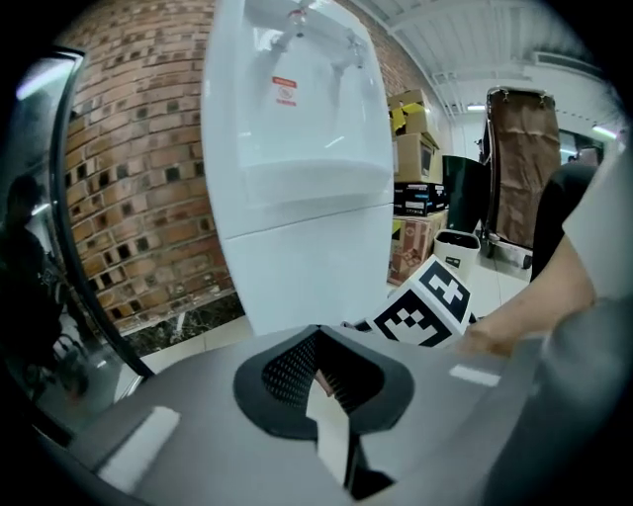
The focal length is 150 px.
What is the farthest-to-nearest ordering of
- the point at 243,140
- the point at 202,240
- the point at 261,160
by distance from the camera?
the point at 202,240 → the point at 261,160 → the point at 243,140

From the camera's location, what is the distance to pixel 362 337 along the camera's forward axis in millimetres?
84

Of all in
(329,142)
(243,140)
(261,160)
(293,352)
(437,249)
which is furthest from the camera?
(437,249)

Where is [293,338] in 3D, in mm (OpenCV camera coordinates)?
(-14, 53, 84)

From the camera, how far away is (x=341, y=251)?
7.98 inches

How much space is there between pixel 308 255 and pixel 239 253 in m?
0.07

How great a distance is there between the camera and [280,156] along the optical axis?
0.485 feet

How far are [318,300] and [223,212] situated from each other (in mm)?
158

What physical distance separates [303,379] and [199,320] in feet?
1.91

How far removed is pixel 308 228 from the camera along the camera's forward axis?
0.524 feet

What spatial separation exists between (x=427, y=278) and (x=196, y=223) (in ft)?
1.87

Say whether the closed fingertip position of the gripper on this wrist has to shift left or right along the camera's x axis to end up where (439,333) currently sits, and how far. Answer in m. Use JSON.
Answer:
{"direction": "right", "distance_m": 0.089}

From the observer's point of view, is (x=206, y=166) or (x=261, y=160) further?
(x=261, y=160)

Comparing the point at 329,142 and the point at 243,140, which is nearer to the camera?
the point at 243,140

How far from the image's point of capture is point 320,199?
0.16 metres

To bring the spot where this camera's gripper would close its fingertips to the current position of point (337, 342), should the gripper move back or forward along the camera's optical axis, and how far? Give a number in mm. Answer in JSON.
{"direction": "back", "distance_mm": 30}

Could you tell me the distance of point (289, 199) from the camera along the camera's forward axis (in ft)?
0.45

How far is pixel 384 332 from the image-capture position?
0.12m

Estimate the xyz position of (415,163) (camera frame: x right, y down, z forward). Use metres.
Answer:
(0.444, -0.394, 0.530)

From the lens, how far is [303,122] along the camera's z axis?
0.496 feet

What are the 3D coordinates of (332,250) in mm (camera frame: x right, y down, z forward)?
(22, -2, 191)

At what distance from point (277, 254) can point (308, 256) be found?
0.04 meters

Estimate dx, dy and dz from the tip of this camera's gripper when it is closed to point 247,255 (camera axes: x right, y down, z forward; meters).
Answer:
(-0.069, -0.051, 0.018)

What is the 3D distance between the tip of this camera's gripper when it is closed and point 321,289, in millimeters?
88

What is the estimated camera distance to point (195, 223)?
39.8 centimetres

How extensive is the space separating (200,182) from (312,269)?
473mm
